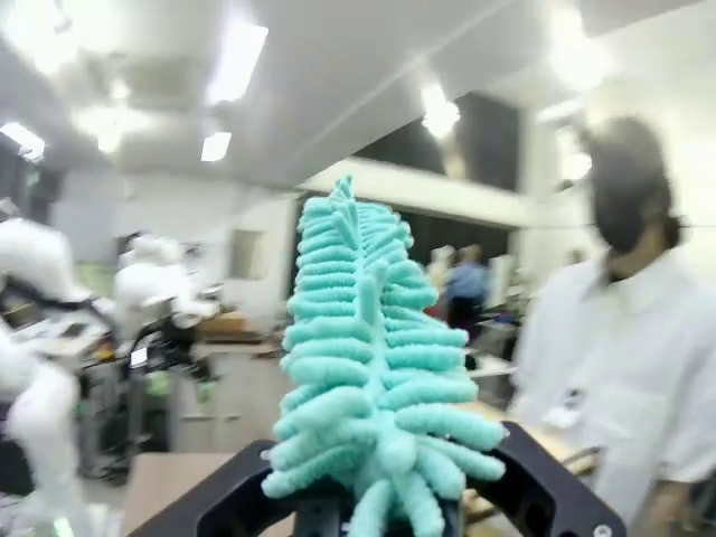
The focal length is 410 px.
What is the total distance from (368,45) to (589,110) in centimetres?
519.4

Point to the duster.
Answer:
[369, 370]

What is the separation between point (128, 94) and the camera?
2.605 m

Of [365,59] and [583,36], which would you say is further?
[365,59]

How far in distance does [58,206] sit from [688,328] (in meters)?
5.989

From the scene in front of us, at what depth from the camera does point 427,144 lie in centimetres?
635.5

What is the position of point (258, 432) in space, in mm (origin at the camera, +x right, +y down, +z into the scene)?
(-792, 1232, 2980)

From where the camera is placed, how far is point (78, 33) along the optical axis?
1693 millimetres

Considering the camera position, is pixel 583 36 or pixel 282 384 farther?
pixel 282 384

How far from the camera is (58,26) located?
156.1cm

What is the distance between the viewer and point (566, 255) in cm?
587.3

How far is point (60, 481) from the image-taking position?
0.607 meters

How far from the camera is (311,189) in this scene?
5.869m

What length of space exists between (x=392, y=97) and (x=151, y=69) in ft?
5.494

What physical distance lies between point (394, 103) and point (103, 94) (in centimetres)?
233.4

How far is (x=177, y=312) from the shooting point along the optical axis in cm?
71.7

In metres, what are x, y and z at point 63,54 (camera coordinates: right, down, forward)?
(-2.014, -1.522, 1.892)
